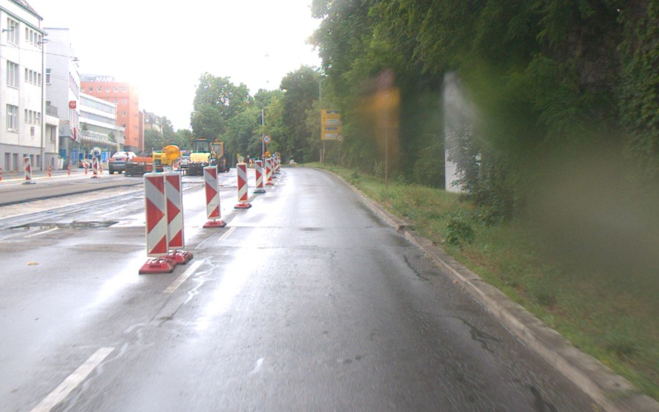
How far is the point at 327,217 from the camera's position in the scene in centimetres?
2215

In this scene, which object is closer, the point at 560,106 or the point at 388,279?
the point at 388,279

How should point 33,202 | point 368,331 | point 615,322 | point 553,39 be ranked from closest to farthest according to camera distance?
point 615,322, point 368,331, point 553,39, point 33,202

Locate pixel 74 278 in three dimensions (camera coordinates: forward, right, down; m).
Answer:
(11.32, -3.15, 0.85)

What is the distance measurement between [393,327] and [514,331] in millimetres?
1088

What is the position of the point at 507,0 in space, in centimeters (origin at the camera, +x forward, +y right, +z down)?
(1778, 352, -386)

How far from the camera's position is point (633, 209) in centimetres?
1389

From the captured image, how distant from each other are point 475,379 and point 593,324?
58.6 inches

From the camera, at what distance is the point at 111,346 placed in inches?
295

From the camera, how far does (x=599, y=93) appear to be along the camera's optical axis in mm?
15447

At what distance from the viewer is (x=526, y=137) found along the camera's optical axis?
1648 centimetres

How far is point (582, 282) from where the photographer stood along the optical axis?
9.46 m

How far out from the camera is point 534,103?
50.3 ft

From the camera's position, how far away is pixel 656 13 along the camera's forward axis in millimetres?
12886

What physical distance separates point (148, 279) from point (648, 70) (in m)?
7.59

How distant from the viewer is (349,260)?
13476 millimetres

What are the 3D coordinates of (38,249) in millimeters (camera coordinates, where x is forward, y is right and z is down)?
(14860, -4734, 666)

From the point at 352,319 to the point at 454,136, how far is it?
80.9 ft

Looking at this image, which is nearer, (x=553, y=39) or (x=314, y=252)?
(x=314, y=252)

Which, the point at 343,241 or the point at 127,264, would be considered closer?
the point at 127,264

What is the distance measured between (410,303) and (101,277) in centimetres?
408

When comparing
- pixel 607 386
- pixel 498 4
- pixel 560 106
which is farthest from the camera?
pixel 498 4

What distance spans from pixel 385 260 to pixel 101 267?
4.11 meters
